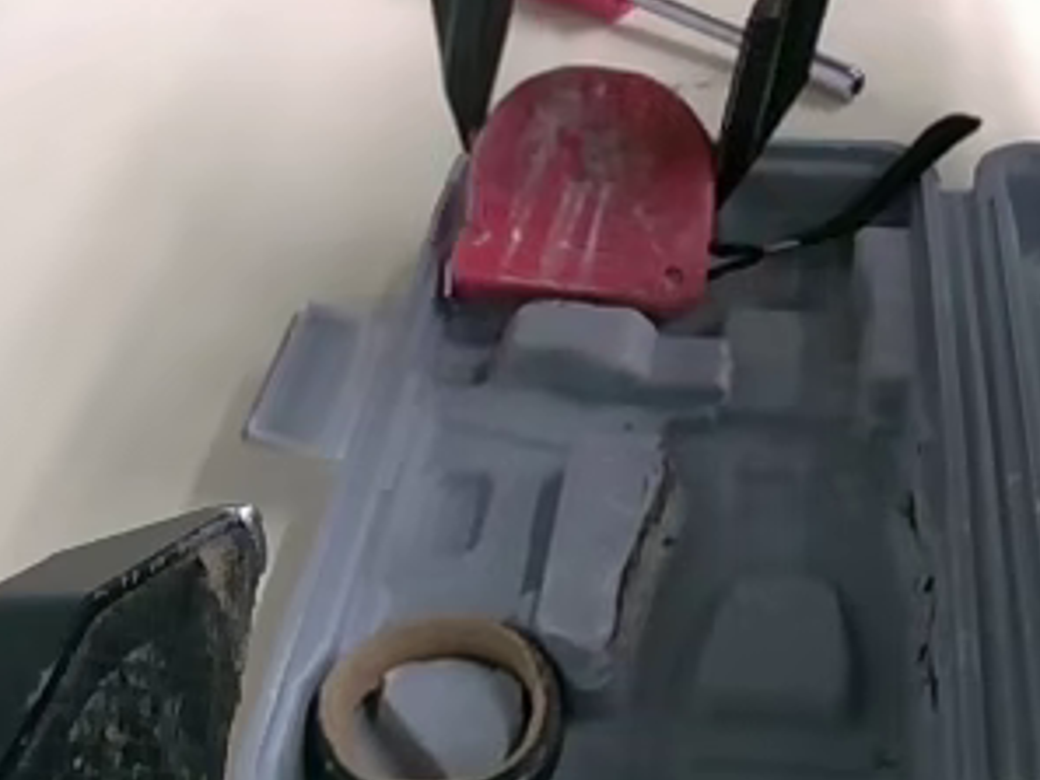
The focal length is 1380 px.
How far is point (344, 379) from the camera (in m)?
0.28
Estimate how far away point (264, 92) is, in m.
0.40
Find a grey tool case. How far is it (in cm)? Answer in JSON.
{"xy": [835, 533], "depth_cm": 25.4}
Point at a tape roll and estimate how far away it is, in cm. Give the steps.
Location: (355, 687)
Edge pixels: (312, 748), (560, 686)
Size in the image = √((560 − 312)² + (748 − 686)²) = 256 px
Physical size ≈ 4.1 cm
Depth = focal length × physical size / size in the image = 1380 × 4.1 / 256 = 22.1 cm
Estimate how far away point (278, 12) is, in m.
0.44
